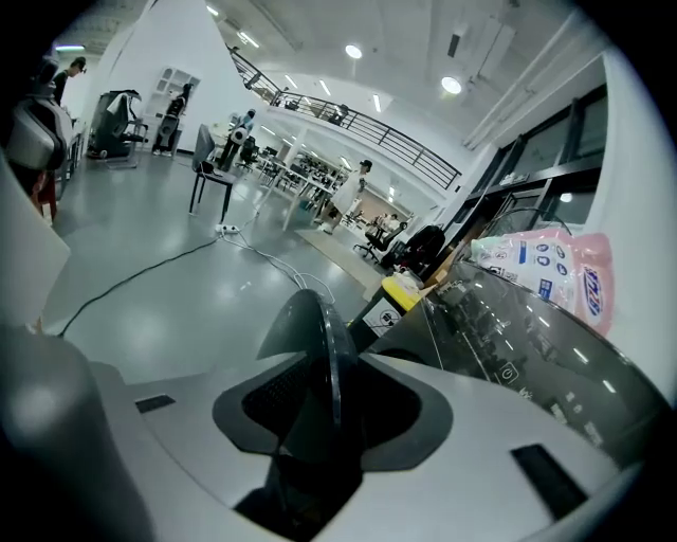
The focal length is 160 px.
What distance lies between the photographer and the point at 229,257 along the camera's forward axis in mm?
1124

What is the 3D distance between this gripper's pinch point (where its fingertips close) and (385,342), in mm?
316

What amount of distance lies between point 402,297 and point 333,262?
1.477m

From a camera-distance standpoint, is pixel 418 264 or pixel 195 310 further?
pixel 418 264

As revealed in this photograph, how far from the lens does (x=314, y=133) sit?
4.453m

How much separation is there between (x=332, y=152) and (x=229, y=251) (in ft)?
18.508

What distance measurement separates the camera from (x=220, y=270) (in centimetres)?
98.1

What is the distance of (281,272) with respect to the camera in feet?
4.532

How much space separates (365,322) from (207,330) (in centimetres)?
90.4

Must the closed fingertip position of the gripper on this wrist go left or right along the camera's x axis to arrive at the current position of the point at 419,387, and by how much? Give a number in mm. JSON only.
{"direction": "right", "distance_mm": 46}

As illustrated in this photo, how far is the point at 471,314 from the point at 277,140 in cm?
730.3

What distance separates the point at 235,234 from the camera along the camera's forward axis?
140.0 cm

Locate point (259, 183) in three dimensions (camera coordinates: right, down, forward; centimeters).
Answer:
(-202.8, -248.0, 379.8)

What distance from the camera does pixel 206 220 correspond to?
1283 mm

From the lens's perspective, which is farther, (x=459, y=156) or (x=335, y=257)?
(x=459, y=156)

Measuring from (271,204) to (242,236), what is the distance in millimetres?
1657

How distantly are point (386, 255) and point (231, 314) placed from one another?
3659mm

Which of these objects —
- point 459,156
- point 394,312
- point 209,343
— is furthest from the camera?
point 459,156

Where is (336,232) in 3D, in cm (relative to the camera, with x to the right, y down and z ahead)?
(7.2, -105.4, 392.7)

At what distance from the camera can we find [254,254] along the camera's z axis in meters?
1.353

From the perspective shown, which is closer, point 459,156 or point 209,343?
point 209,343

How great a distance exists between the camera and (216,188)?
1967 millimetres

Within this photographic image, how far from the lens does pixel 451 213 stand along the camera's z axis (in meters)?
3.401

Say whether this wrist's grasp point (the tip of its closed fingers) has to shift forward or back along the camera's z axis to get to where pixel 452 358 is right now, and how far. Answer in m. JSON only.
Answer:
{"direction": "forward", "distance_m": 0.049}

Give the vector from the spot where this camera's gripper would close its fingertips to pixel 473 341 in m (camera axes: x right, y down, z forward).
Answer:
(0.169, 0.025, 0.036)

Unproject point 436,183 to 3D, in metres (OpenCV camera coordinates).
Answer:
(3.139, -2.787, 4.031)

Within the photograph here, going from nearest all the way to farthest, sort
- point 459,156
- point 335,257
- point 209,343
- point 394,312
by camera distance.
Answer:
point 209,343, point 394,312, point 335,257, point 459,156
